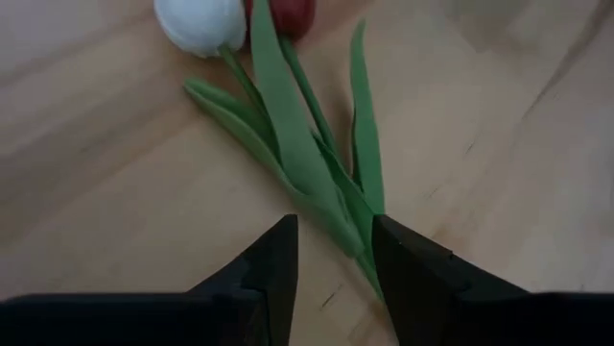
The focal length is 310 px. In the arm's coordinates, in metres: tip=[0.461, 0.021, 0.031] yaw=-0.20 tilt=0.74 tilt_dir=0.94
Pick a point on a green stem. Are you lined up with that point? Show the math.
Green stem: pixel (326, 173)
Where the gripper would land, going straight down: (311, 238)
Gap right in the picture: about -0.001 m
Gap up in the picture: about 0.023 m
Picture right, in the arm's axes = (cos(yaw), sin(yaw)) = (cos(-0.20), sin(-0.20)) = (0.980, -0.199)
Picture up, in the arm's axes = (-sin(yaw), cos(yaw)) = (0.199, 0.980)
Move = gap right * picture right + gap up * picture up = -0.001 * (0.980, -0.199) + 0.023 * (0.199, 0.980) = (0.004, 0.023) m
New position = tip + move = (0.461, 0.021) + (0.004, 0.023) = (0.465, 0.044) m
Distance to move = sqrt(0.004^2 + 0.023^2) = 0.023 m
Lined up (within 0.02 m)? 0.023 >= 0.02, so no
